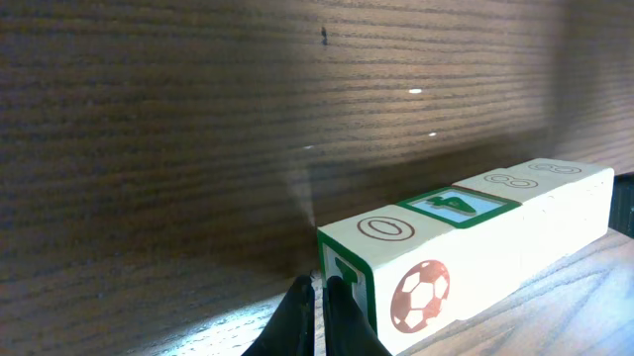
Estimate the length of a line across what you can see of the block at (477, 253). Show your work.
True size ~ 4.2 cm
Opposite edges: (454, 184), (494, 303)
Size in the image = sqrt((494 - 454)**2 + (303 - 184)**2) = 126 px
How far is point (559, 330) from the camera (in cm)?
20.1
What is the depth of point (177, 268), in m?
0.084
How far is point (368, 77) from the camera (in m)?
0.101
